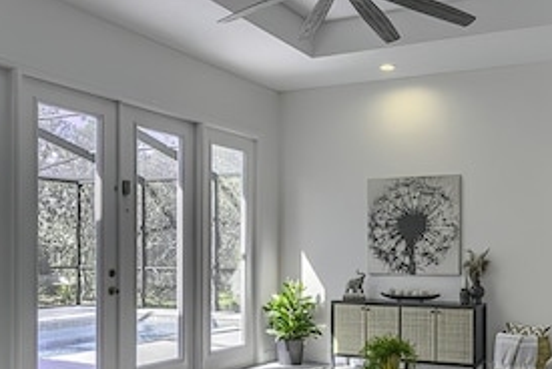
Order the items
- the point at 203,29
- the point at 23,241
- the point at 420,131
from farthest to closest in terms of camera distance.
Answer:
the point at 420,131 > the point at 203,29 > the point at 23,241

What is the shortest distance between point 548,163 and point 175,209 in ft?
11.0

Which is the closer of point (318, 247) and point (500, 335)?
point (500, 335)

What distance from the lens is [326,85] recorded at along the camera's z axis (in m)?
7.12

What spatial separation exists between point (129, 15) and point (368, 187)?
2.88 m

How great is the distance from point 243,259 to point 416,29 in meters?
2.78

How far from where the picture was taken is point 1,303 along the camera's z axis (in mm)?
4346

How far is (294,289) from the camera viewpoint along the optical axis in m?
6.77

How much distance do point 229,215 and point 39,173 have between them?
2.30 metres

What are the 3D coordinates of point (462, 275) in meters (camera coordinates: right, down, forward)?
(1.78, 0.87, 6.24)

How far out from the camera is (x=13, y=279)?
173 inches

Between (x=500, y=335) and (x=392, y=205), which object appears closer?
(x=500, y=335)

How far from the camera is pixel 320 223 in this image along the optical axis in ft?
23.1

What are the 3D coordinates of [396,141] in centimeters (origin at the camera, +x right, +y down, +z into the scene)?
(121, -42, 675)

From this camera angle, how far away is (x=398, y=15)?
18.7 feet

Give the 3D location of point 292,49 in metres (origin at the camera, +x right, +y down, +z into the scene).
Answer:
(0.15, -1.12, 5.87)

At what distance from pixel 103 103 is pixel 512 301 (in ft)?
12.8

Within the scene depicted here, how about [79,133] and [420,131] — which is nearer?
[79,133]

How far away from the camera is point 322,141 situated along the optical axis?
715 centimetres

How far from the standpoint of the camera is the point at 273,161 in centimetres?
729

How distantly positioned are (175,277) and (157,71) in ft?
5.71

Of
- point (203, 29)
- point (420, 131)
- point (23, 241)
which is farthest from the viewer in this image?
point (420, 131)

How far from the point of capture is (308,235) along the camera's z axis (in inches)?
280
